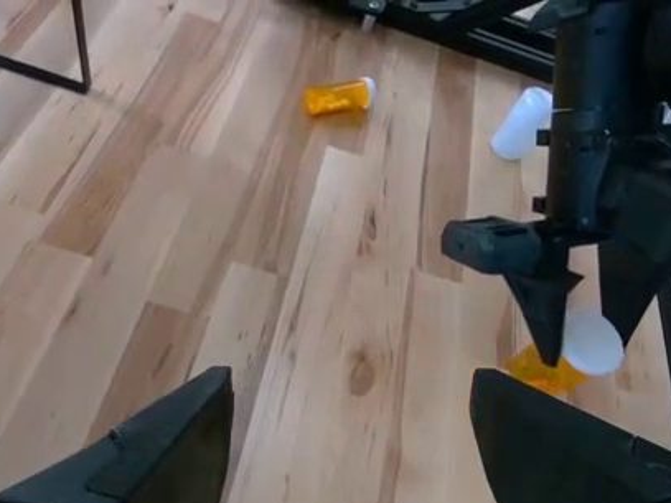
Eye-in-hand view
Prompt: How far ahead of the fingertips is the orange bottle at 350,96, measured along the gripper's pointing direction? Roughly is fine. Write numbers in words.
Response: Four hundred twenty-one millimetres

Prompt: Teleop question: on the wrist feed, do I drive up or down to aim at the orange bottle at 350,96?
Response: Up

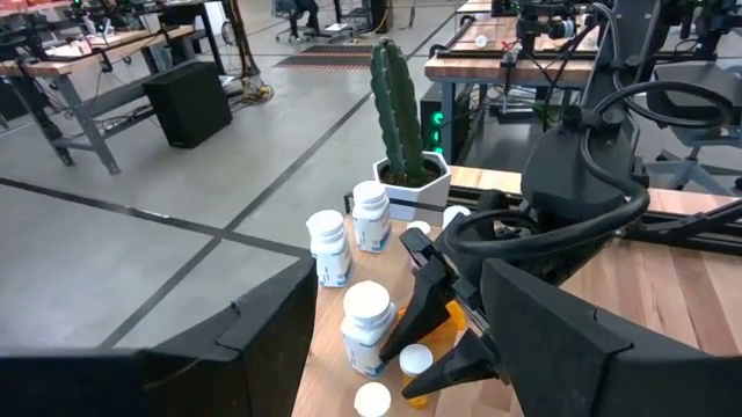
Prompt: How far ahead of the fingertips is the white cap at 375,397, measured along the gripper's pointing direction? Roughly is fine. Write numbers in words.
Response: One hundred sixteen millimetres

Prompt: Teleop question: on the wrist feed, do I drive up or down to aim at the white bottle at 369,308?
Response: Down

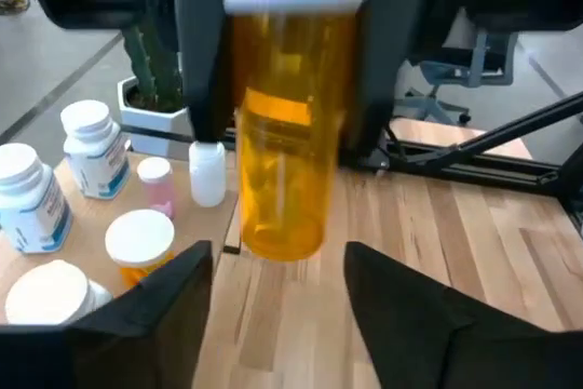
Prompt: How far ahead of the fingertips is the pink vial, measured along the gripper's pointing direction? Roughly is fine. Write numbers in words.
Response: One hundred eighty-six millimetres

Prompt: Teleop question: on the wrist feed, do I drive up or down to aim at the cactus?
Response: Up

